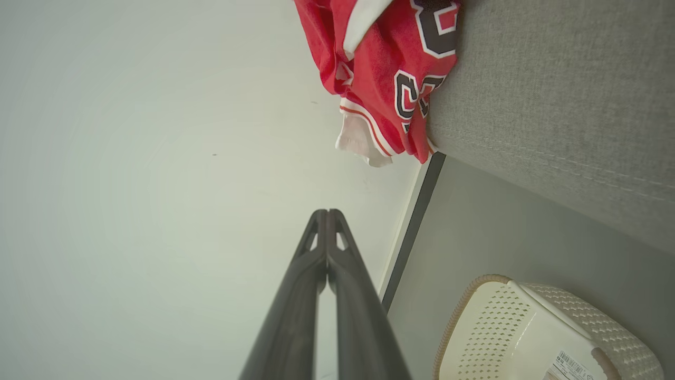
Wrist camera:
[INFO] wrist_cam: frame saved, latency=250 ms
<question>what is distance of the seat located at (559, 89) to the camera
Report lengths in cm. Digits only.</question>
<answer>12.9</answer>
<question>Judging by depth only, is pixel (559, 35) nearer to the viewer than pixel (456, 237)?</question>
<answer>Yes.</answer>
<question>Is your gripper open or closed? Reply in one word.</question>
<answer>Closed</answer>
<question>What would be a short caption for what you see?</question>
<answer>Red jersey above a plastic basket</answer>
<question>How much distance separates the camera from the clothing located at (390, 69) in cm? Digits only.</question>
<answer>20.5</answer>
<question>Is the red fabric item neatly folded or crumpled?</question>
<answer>Loosely crumpled</answer>
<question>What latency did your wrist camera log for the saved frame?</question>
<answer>The logged latency was 250 ms.</answer>
